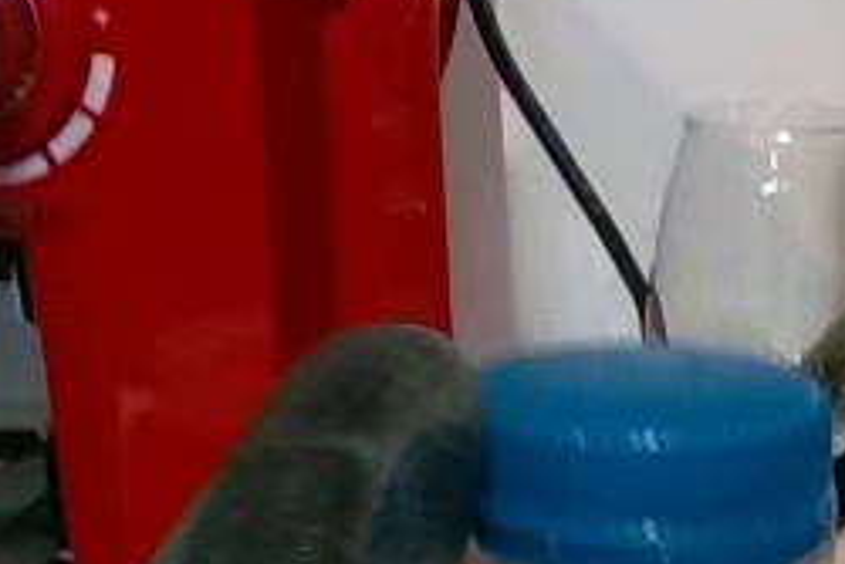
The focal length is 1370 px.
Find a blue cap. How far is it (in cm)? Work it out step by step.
Position in the image: (650, 467)
Edge pixels: (489, 462), (831, 470)
Span in the image = sqrt((831 - 489)^2 + (470 - 462)^2) = 342 px
Real span ≈ 2.6 cm
Depth = focal length * real span / span in the image = 1370 * 2.6 / 342 = 10.4 cm
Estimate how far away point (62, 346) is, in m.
0.358
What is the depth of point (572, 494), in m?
0.097
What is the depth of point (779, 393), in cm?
10.5
